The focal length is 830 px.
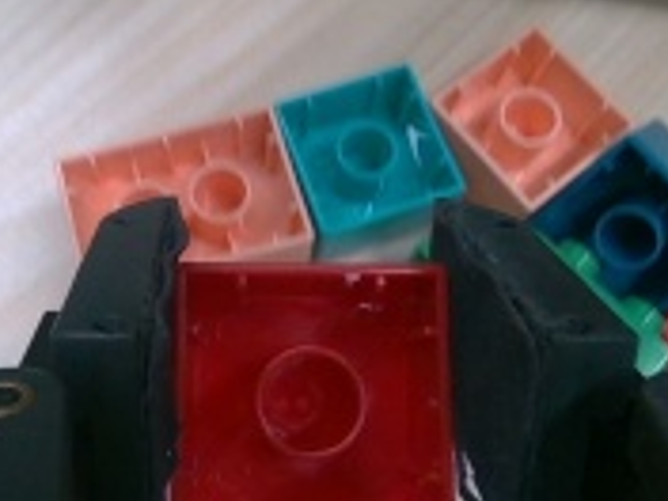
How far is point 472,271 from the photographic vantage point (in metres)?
0.094

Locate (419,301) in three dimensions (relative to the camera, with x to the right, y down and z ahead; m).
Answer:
(0.010, 0.006, 0.100)

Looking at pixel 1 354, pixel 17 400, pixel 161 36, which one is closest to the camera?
pixel 17 400

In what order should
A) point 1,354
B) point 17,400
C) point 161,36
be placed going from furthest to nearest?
point 161,36
point 1,354
point 17,400

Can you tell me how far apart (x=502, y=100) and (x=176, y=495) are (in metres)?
0.130

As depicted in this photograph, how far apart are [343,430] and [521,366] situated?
0.023m

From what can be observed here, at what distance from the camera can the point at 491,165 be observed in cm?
17.5

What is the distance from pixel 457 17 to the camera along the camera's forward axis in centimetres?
21.3

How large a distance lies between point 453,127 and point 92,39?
9.3cm

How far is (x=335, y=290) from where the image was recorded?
98 mm

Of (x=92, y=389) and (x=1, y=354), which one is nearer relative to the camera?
(x=92, y=389)

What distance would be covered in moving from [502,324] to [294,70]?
132mm

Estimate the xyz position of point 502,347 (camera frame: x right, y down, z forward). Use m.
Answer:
(0.017, 0.010, 0.086)

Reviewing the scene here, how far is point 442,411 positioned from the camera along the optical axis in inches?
3.79

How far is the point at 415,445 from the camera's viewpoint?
0.096 metres

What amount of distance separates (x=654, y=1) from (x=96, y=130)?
0.143m

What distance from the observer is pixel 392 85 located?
18.3cm

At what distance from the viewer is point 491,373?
0.089 m

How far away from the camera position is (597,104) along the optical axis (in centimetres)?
18.3

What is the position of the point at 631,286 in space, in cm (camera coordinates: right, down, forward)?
(6.2, 0.7, 18.3)

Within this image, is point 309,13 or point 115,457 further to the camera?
point 309,13

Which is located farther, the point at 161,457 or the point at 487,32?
the point at 487,32

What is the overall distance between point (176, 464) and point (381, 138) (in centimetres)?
10.4
